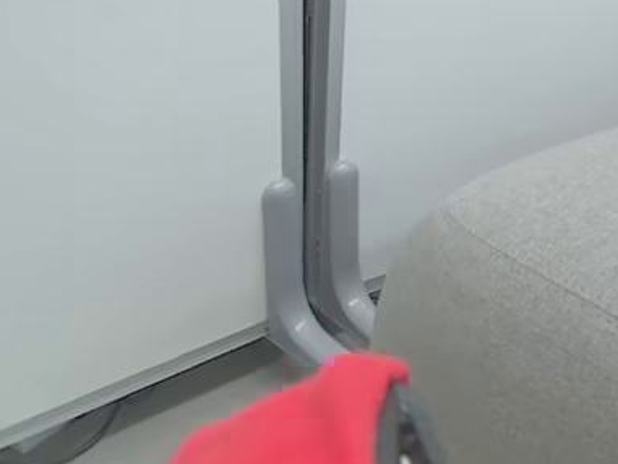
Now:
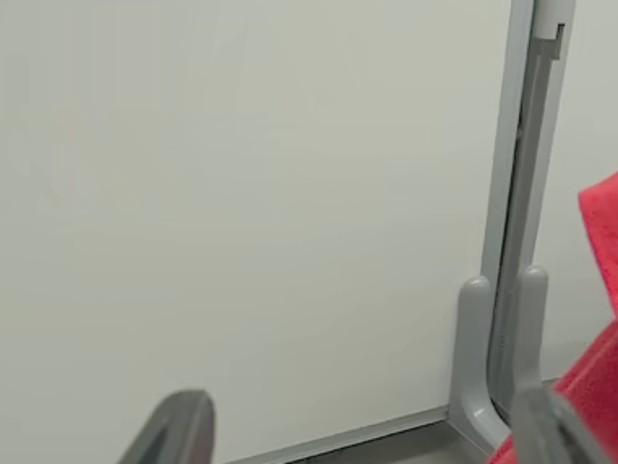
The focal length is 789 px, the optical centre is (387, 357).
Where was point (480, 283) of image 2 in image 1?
[284, 186]
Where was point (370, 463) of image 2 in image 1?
[190, 393]
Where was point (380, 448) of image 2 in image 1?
[200, 375]
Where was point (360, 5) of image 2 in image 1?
out of view
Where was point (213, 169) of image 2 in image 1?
out of view
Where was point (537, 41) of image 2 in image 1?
out of view
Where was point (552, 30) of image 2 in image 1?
out of view
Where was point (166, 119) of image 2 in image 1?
out of view
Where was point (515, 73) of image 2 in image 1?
out of view
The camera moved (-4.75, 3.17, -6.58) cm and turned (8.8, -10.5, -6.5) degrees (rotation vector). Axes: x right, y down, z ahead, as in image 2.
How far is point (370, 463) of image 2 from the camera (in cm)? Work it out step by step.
Same point in image 1: (190, 393)
Lens distortion: small
Corrected for the turn = (190, 393) rotated by (-8.8, 10.5, 6.5) degrees = (327, 499)
Disparity in x = 327 - 370 = -43 px
Pixels from centre = 327 - 387 = -60 px
Depth = (focal length · move right - pixels from centre · move ahead) / disparity = (789 · (-4.75) - (-60) · (-6.58)) / (-43) = (-3747.75 - 394.8) / (-43) = -4142.55 / (-43) = 96.3 cm
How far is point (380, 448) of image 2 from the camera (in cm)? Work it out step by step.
Same point in image 1: (200, 375)
Lens distortion: small
Corrected for the turn = (200, 375) rotated by (-8.8, 10.5, 6.5) degrees = (339, 483)
Disparity in x = 339 - 380 = -41 px
Pixels from centre = 339 - 387 = -48 px
Depth = (focal length · move right - pixels from centre · move ahead) / disparity = (789 · (-4.75) - (-48) · (-6.58)) / (-41) = (-3747.75 - 315.84) / (-41) = -4063.59 / (-41) = 99.1 cm
